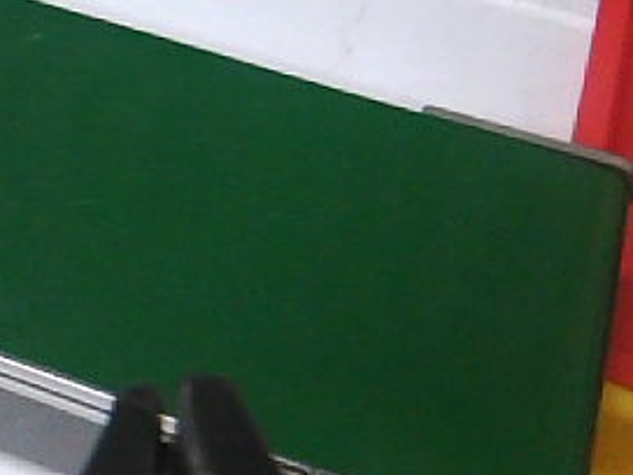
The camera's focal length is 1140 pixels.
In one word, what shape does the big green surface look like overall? Rectangular
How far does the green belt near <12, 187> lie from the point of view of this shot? Depth: 385 mm.
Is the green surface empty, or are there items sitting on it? Empty
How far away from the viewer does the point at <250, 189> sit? About 398 mm.
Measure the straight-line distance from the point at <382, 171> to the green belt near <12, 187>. Roughly 130 mm in a straight line.
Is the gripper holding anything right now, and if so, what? Nothing visible
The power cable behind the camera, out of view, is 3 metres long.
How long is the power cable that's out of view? The power cable is 3 metres long.
